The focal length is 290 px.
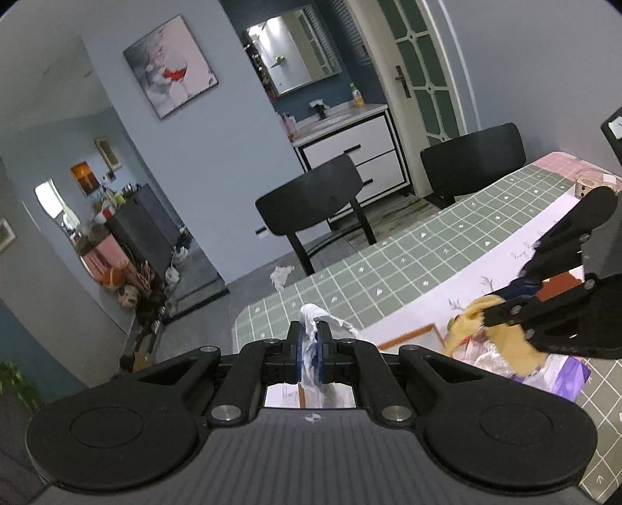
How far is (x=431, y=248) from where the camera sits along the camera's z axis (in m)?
0.642

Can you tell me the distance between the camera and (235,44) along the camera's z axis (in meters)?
1.387

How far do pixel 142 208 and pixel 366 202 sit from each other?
2.542 metres

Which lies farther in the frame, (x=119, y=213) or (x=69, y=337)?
(x=119, y=213)

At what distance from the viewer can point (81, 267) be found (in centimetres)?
201.9

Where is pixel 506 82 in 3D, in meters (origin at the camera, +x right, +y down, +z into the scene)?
(0.776, -0.709, 0.808)

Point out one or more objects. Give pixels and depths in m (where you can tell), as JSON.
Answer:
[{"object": "yellow cloth", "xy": [501, 338], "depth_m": 0.172}, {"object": "crumpled white tissue", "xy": [311, 324]}, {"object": "white runner", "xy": [467, 280], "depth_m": 0.526}]

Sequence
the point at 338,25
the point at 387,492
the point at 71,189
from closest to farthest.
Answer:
the point at 387,492
the point at 338,25
the point at 71,189

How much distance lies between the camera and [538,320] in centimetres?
13.2

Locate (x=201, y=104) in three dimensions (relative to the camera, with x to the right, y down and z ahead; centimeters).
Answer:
(-69.4, -96.7, 153.2)

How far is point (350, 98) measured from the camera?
2219 mm

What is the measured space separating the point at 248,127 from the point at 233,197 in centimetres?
49.3

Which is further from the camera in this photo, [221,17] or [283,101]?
[283,101]

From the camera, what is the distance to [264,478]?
39 millimetres

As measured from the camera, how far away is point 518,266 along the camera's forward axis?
48.6 cm

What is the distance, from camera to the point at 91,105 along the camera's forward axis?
250.8 cm

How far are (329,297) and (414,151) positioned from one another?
1762 mm

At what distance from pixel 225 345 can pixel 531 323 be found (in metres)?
1.871
